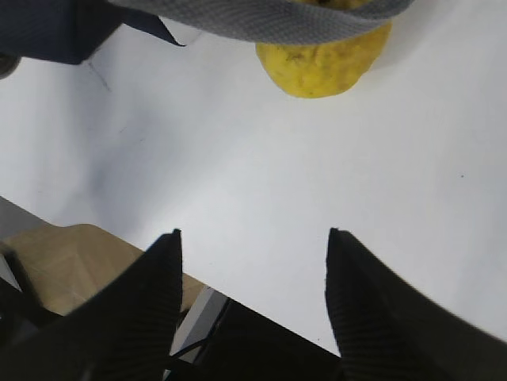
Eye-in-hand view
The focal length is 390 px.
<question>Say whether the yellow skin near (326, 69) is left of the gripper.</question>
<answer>No</answer>
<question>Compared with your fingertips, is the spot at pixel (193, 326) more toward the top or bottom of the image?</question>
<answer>Bottom</answer>
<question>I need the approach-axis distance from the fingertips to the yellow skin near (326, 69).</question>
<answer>12.1 cm</answer>
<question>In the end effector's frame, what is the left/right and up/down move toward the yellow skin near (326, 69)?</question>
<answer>4.4 cm right, 3.7 cm up</answer>
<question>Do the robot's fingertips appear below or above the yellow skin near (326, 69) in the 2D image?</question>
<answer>Below</answer>
